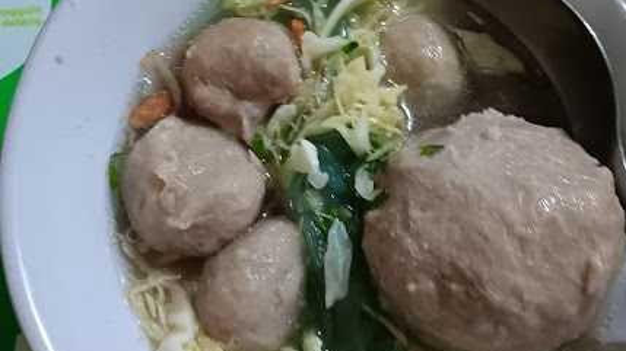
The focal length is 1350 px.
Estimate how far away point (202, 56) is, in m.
0.400
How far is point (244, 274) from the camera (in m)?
0.377
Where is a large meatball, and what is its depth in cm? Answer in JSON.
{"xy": [495, 238], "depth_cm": 36.0}
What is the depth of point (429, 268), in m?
0.362
